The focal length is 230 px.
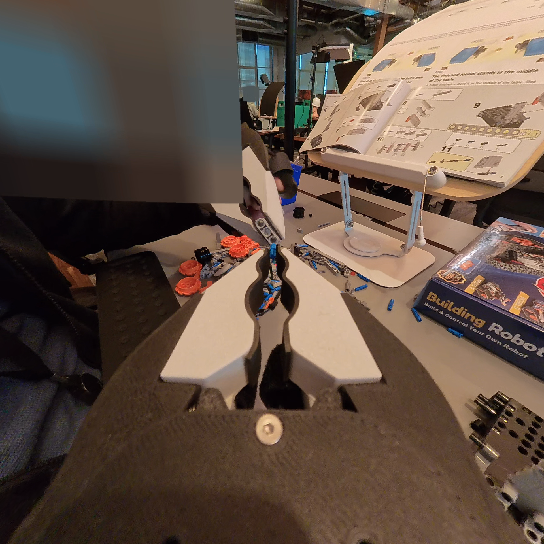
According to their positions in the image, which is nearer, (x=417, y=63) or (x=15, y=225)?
(x=15, y=225)

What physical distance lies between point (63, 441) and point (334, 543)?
0.832ft

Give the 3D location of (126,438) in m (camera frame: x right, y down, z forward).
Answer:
(-0.033, 0.037, 0.051)

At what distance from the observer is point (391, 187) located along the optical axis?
250.6 cm

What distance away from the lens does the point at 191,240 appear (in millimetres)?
513

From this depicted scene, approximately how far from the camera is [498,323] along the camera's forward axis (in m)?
0.258

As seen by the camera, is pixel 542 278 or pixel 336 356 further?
pixel 542 278

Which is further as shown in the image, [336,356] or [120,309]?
[120,309]

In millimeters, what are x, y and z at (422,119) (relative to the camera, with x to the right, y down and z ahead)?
(215, -218, 327)

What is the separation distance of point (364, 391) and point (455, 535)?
2.7cm

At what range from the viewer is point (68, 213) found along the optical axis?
1.049 feet

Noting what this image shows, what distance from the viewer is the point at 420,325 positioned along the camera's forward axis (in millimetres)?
313

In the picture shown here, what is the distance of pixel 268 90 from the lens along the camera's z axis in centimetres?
288.8

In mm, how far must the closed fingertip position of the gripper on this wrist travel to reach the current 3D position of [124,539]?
132

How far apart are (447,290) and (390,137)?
23.7 centimetres

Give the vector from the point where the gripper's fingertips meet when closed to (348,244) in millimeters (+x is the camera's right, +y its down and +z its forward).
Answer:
(160, -43, 325)

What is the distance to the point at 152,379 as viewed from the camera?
63 millimetres

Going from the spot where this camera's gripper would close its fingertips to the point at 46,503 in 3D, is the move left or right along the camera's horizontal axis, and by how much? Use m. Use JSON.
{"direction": "left", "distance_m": 0.042}

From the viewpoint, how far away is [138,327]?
290mm

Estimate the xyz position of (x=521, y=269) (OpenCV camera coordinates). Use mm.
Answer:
(338, -4, 310)

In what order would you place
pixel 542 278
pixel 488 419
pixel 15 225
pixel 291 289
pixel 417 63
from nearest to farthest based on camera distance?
pixel 291 289 < pixel 488 419 < pixel 15 225 < pixel 542 278 < pixel 417 63

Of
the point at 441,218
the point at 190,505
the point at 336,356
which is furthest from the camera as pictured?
the point at 441,218

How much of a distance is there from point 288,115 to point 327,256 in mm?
971

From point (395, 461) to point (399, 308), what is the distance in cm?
33.5

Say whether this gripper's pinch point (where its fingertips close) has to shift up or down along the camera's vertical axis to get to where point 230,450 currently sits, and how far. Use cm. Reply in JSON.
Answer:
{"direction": "down", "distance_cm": 5.1}

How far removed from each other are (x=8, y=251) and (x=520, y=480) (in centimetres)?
43.2

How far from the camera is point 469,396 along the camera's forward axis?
236 mm
